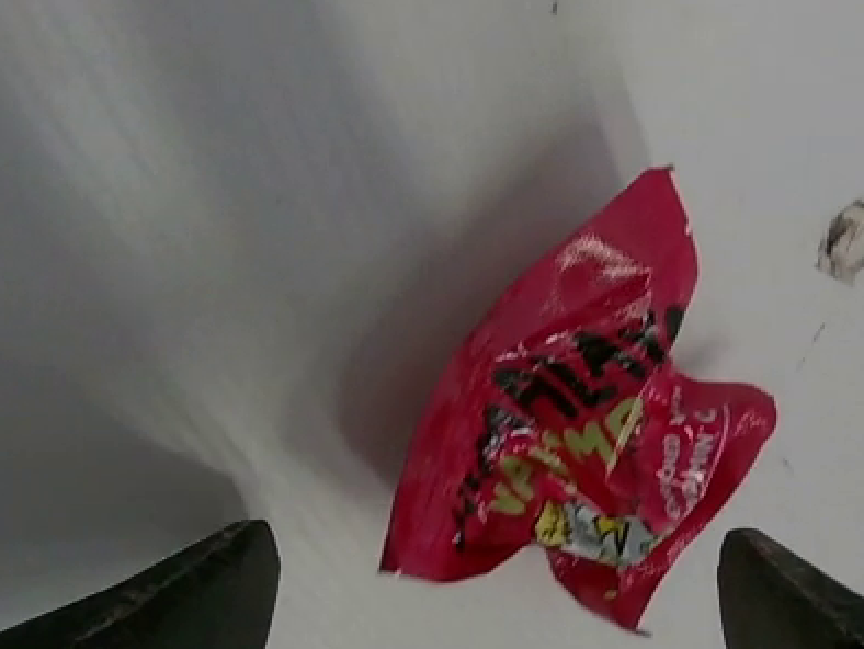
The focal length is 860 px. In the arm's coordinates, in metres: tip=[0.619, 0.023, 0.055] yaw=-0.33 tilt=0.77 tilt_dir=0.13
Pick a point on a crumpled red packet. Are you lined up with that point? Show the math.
Crumpled red packet: at (573, 424)
Spot straight below the gripper: (447, 505)
Gap right in the image ≈ 0.027 m
Gap up in the image ≈ 0.008 m
Image right, in the arm's axes = (cos(yaw), sin(yaw)) = (cos(-0.33), sin(-0.33)) = (0.946, -0.324)
Image up, in the arm's axes = (-sin(yaw), cos(yaw)) = (0.324, 0.946)
Move = gap right × image right + gap up × image up = 0.027 × (0.946, -0.324) + 0.008 × (0.324, 0.946) = (0.028, -0.001) m
Target = tip + move = (0.619, 0.023) + (0.028, -0.001) = (0.647, 0.022) m
Distance to move = √(0.028² + (-0.001)²) = 0.028 m
Lined up (within 0.02 m)? 0.028 ≥ 0.02, so no
